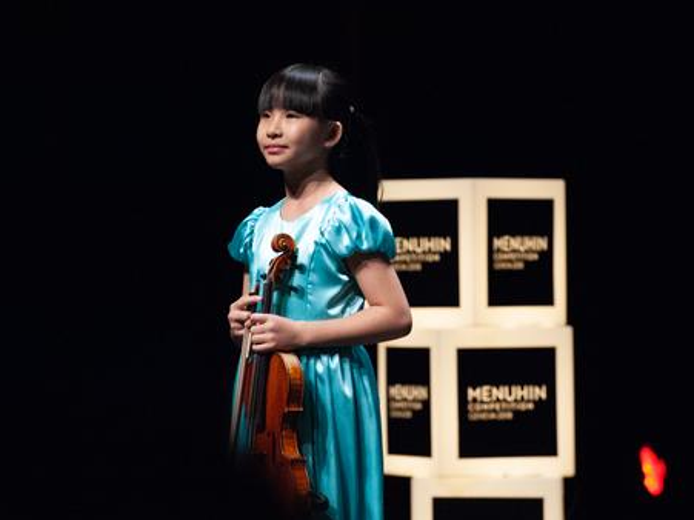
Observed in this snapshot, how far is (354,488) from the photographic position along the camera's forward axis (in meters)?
4.74

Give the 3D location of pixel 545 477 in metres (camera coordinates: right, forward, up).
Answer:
(0.58, 7.99, -0.63)

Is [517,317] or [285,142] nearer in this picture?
[285,142]

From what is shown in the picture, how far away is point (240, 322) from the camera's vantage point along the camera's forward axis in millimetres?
4821

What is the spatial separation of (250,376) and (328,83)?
25.2 inches

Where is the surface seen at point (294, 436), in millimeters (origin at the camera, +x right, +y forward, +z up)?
(-84, 4395, -282)

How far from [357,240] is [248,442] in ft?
1.56

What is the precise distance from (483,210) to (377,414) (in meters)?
3.17

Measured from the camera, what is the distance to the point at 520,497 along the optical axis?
798 cm

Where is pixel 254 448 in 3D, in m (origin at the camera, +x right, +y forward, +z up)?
(-0.15, 4.38, -0.30)

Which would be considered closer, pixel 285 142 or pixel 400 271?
pixel 285 142

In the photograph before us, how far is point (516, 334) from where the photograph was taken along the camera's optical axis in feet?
26.3

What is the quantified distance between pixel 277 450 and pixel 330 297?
0.55 m

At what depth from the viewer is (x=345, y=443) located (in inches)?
186

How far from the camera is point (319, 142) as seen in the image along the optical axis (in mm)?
4973

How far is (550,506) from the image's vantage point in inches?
315

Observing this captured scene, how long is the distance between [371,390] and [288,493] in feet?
2.16

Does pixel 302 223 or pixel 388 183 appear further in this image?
pixel 388 183

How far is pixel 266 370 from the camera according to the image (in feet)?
14.9

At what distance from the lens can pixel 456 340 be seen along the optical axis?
313 inches

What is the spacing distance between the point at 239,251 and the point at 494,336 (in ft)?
9.03
